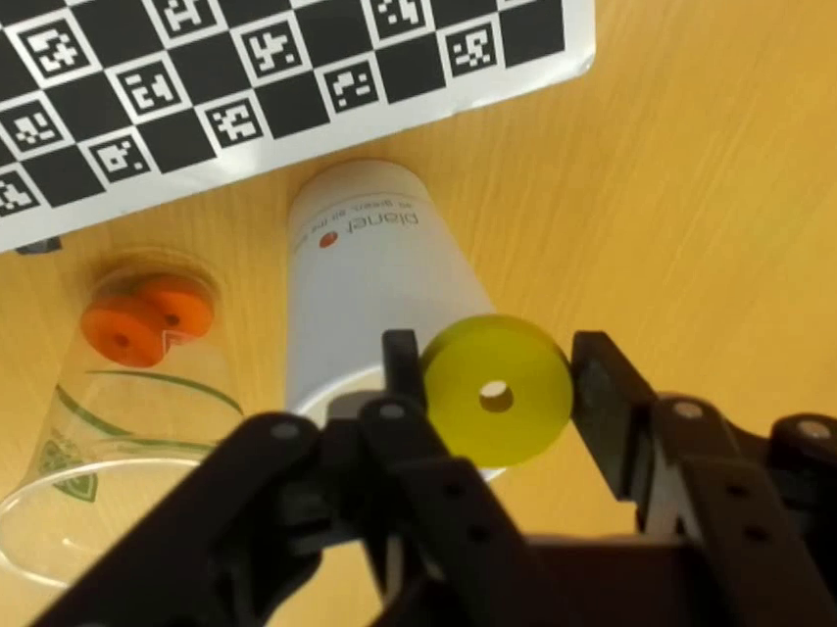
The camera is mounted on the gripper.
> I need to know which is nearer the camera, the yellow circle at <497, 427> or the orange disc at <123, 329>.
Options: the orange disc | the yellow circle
the yellow circle
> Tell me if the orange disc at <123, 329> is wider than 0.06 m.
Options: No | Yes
No
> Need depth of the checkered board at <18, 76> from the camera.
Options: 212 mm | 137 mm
212 mm
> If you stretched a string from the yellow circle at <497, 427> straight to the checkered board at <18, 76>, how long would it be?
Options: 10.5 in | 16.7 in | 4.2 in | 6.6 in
6.6 in
